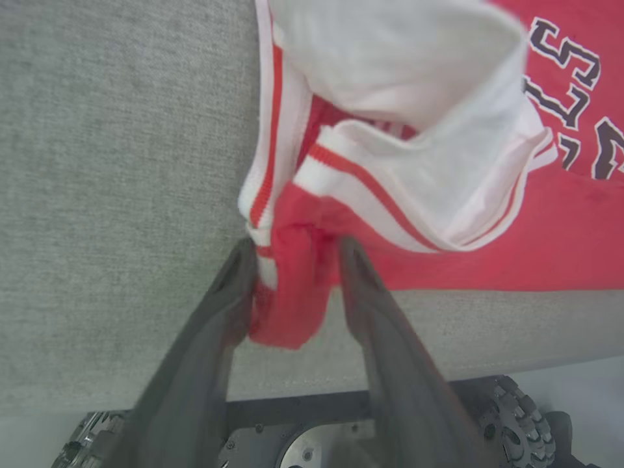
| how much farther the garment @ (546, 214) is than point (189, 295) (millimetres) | 58 |
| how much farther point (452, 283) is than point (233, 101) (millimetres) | 51 |
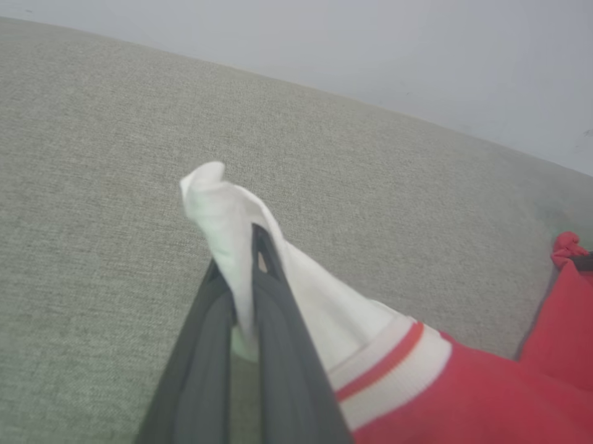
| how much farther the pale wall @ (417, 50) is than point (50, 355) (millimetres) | 430 |
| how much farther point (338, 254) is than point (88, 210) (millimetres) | 42 |
